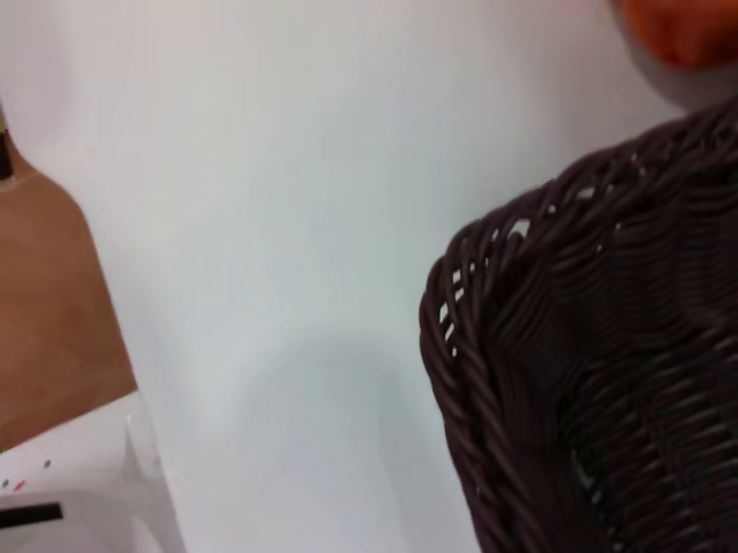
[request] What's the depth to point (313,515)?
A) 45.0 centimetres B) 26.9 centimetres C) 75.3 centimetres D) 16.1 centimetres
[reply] B) 26.9 centimetres
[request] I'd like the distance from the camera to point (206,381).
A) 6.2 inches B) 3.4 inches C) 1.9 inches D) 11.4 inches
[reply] D) 11.4 inches
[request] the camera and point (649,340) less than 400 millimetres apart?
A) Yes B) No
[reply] A) Yes
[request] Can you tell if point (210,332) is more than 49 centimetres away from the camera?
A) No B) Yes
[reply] A) No
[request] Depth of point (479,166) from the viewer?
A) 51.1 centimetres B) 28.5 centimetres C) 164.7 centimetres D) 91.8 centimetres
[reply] B) 28.5 centimetres
